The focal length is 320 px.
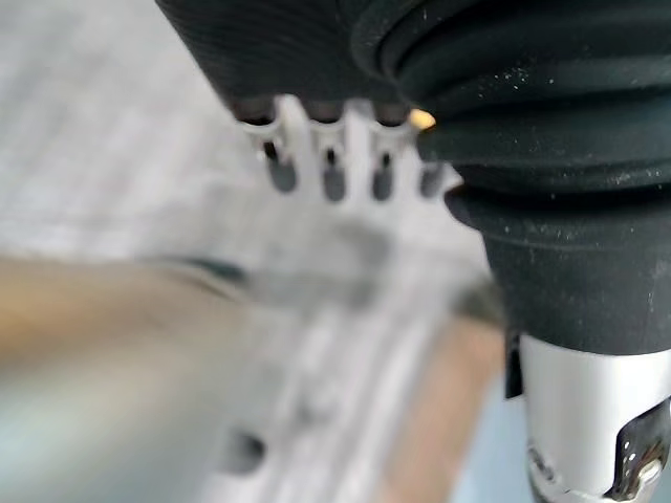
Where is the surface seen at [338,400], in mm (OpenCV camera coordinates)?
(-14, 267, 602)

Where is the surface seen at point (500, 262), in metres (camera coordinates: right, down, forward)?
(0.042, 0.001, 0.085)

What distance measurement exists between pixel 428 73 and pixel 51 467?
0.13 metres

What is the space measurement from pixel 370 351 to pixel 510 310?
21.52 inches

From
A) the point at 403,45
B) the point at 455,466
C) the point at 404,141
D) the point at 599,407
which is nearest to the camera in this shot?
the point at 403,45

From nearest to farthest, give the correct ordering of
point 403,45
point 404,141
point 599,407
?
point 403,45 < point 599,407 < point 404,141

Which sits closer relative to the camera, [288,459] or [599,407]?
[599,407]

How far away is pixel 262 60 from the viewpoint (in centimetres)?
8.6

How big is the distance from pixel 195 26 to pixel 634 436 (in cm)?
16.0

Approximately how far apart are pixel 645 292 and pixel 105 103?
64.8 cm

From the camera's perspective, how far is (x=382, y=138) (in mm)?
140

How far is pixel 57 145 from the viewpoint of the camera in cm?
47.1

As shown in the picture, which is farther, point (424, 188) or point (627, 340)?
point (424, 188)

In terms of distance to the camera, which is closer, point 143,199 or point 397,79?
point 397,79

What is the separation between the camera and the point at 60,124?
1.545ft

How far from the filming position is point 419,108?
79mm

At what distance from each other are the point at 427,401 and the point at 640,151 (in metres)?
0.61

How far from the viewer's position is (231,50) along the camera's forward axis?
82 mm

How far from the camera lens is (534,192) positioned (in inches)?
2.66

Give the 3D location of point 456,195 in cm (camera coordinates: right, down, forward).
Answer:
(3.0, -1.8, 8.6)

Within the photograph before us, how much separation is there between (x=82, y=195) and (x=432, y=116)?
0.59 metres

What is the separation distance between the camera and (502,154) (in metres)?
0.06

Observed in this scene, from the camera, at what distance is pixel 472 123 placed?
0.07 metres
